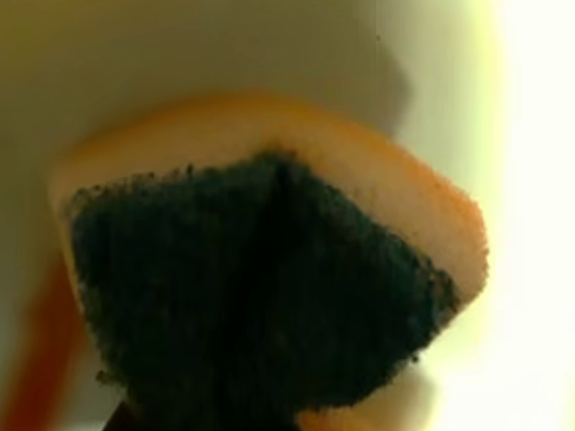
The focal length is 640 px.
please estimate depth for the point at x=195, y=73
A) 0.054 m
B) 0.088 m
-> B
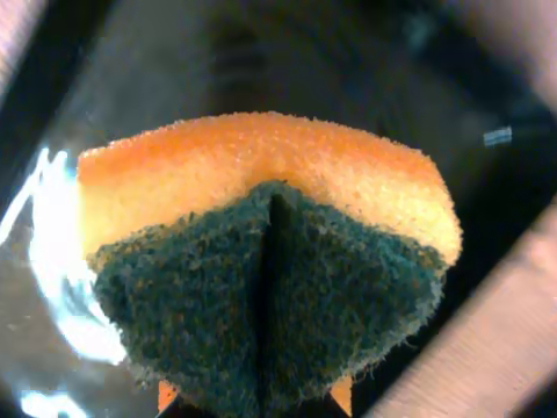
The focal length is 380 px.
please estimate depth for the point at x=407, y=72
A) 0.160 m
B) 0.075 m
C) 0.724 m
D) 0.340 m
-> A
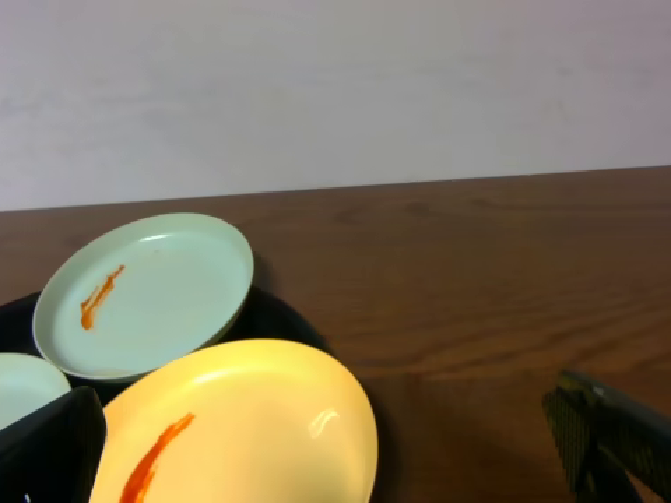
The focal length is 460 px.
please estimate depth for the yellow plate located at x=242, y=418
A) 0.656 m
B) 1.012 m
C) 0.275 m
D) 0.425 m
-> C
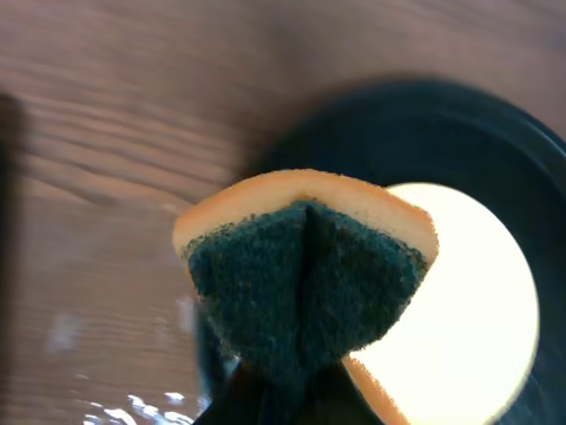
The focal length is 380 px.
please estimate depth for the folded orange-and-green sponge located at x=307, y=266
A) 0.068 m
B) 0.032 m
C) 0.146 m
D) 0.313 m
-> A
